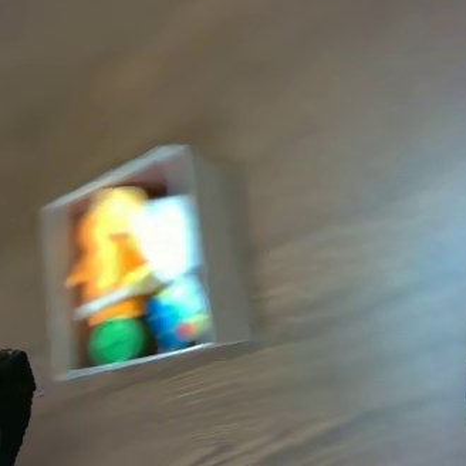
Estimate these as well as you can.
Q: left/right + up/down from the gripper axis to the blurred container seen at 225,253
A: left by 0.021 metres / down by 0.161 metres
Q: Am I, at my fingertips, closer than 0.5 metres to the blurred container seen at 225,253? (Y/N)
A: Y
